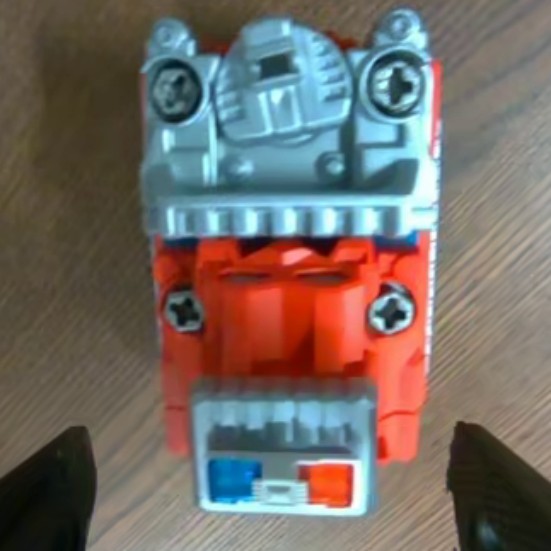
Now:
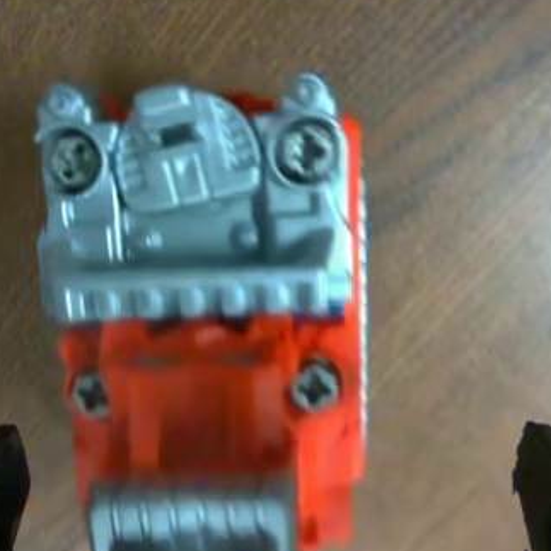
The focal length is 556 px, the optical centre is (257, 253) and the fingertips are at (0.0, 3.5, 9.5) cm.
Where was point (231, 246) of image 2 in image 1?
[318, 174]
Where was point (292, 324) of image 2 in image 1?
[373, 250]
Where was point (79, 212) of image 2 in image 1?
[179, 139]
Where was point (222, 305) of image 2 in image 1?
[311, 227]
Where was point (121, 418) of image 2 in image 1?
[215, 328]
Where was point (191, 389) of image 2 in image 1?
[279, 305]
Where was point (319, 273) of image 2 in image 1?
[405, 201]
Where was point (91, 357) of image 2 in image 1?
[184, 274]
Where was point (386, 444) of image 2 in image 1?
[442, 385]
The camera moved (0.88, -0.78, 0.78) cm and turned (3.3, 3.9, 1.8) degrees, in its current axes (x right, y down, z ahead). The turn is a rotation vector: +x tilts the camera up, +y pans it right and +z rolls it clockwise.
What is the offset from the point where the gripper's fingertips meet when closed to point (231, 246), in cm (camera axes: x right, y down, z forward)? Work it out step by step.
Same point in image 1: (318, 174)
Lens distortion: small
Without the rotation = (318, 174) rotated by (-3.3, -3.9, -1.8) degrees = (278, 205)
Parallax in x = 278 - 231 = 47 px
Pixels from centre = 278 - 257 = 21 px
Depth = (focal length * move right - pixels from centre * move ahead) / parallax = (556 * 0.88 - 21 * 0.78) / 47 = (489.28 - 16.38) / 47 = 472.9 / 47 = 10.1 cm
Right of the camera = (x - centre x) * depth / focal length = (231 - 257) * 10.1 / 556 = -0.5 cm
Down from the camera = (y - centre y) * depth / focal length = (246 - 253) * 10.1 / 556 = -0.1 cm
Offset = (right, down, depth) - fingertips = (-0.5, -0.1, 10.1) - (0.0, 3.5, 9.5) = (-0.5, -3.6, 0.6) cm
Between the fingers? no
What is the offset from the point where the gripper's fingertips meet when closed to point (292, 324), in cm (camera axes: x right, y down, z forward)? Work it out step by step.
Same point in image 1: (373, 250)
Lens distortion: small
Without the rotation = (373, 250) rotated by (-3.3, -3.9, -1.8) degrees = (334, 279)
Parallax in y = 279 - 324 = -45 px
Pixels from centre = 279 - 253 = 26 px
Depth = (focal length * move down - pixels from centre * move ahead) / parallax = (556 * (-0.78) - 26 * 0.78) / (-45) = (-433.68 - 20.28) / (-45) = -453.96 / (-45) = 10.1 cm
Right of the camera = (x - centre x) * depth / focal length = (292 - 257) * 10.1 / 556 = 0.6 cm
Down from the camera = (y - centre y) * depth / focal length = (324 - 253) * 10.1 / 556 = 1.3 cm
Offset = (right, down, depth) - fingertips = (0.6, 1.3, 10.1) - (0.0, 3.5, 9.5) = (0.6, -2.2, 0.6) cm
Between the fingers? maybe
